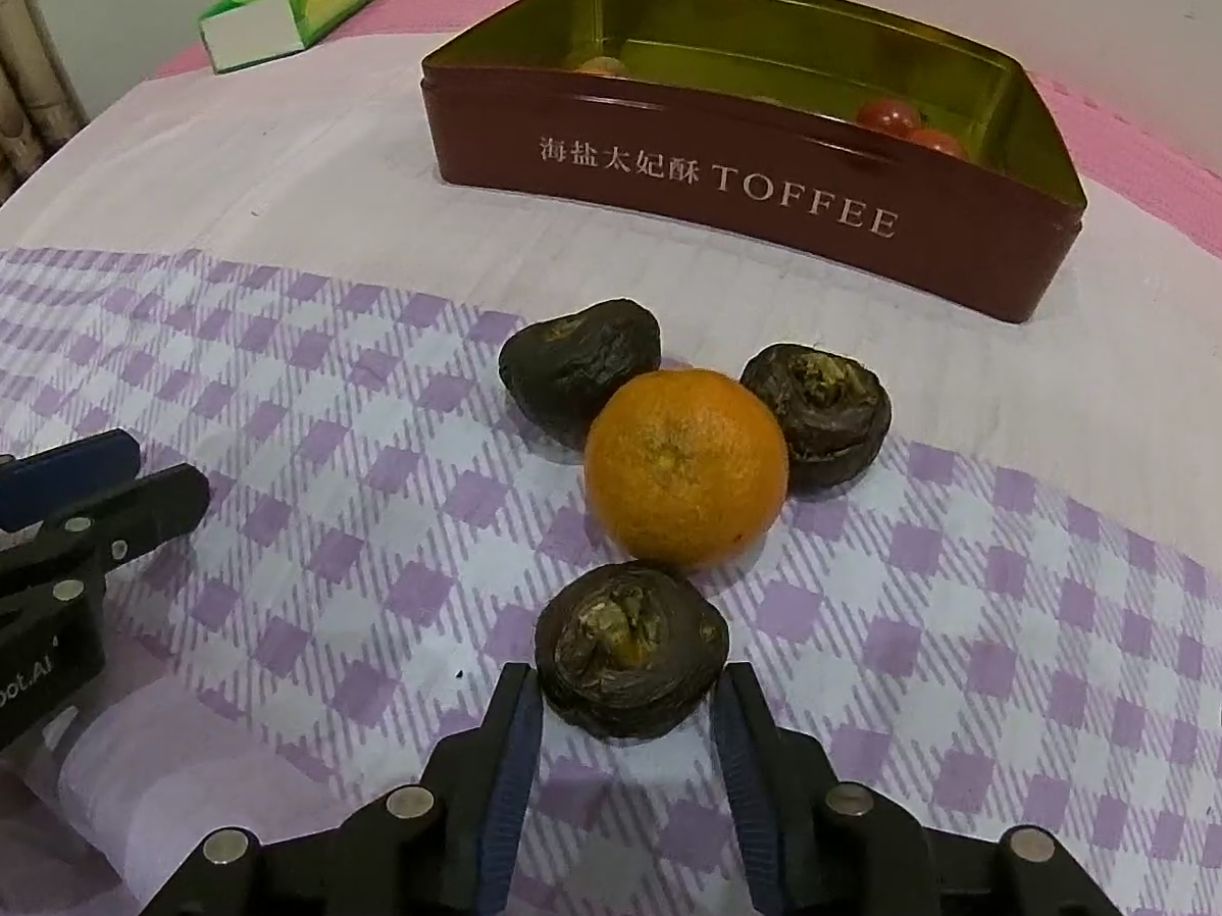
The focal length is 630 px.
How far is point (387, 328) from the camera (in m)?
0.177
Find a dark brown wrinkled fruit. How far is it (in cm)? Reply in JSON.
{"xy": [631, 647], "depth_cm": 11.1}
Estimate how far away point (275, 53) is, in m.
0.326
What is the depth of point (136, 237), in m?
0.220
